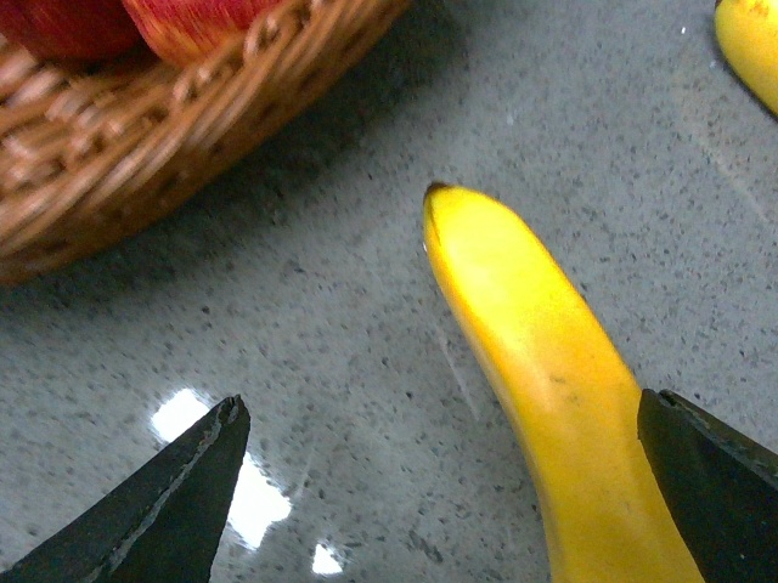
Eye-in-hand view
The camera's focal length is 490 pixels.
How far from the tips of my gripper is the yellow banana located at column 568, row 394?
Around 1.8 in
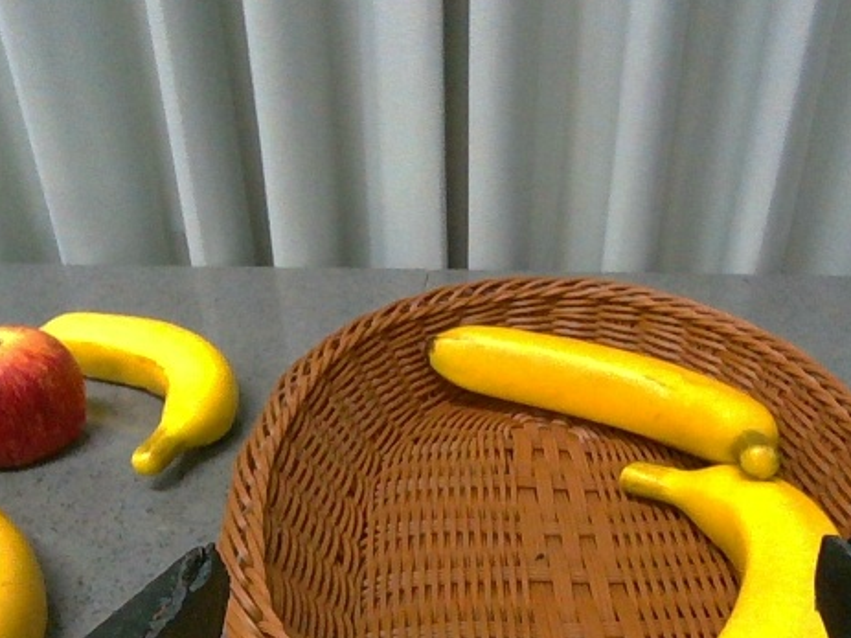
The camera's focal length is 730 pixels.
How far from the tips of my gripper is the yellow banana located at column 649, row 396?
Around 10.7 in
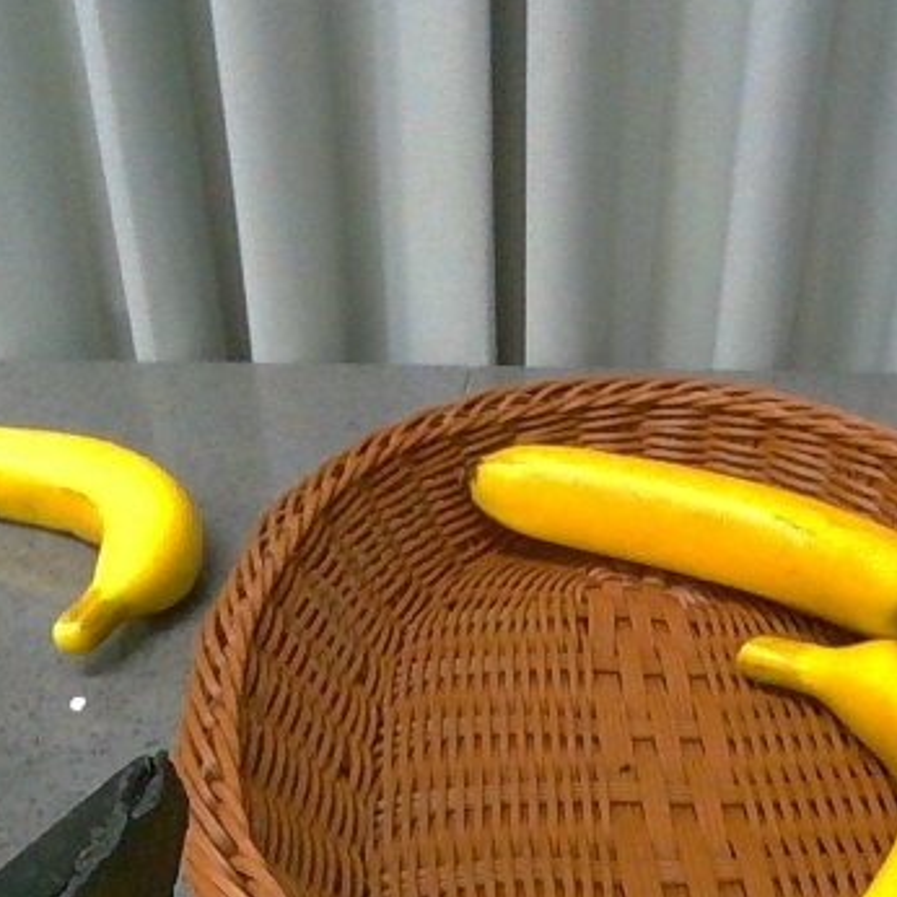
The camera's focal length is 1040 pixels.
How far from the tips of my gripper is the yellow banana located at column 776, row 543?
Around 10.8 in
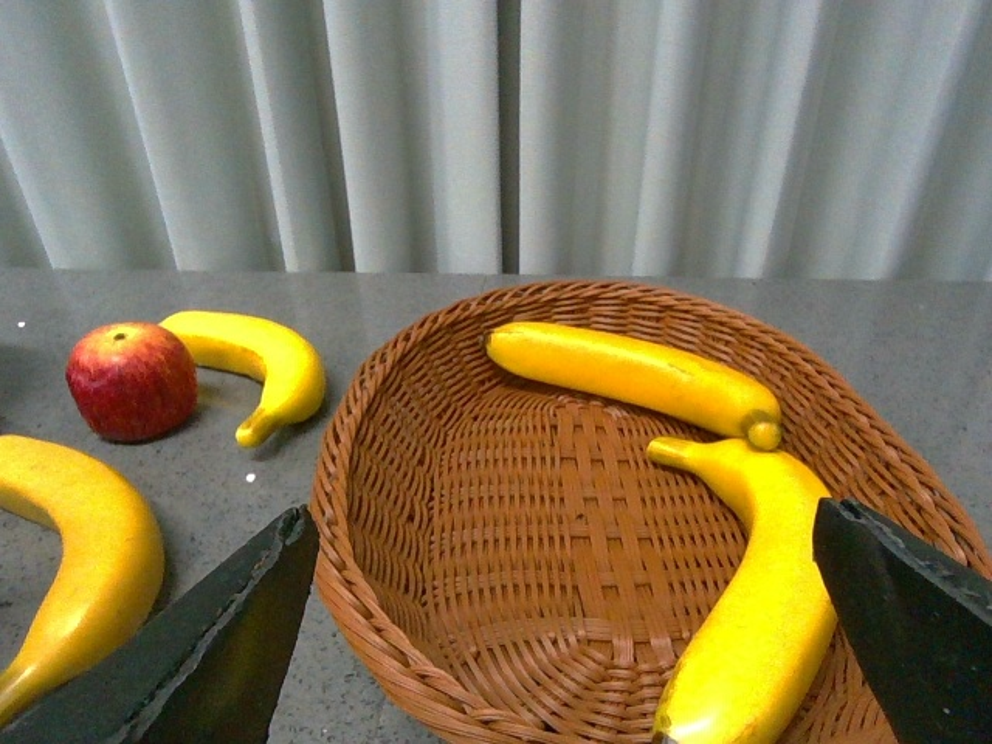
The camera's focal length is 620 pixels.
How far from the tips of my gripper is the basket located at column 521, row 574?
Around 7.4 in
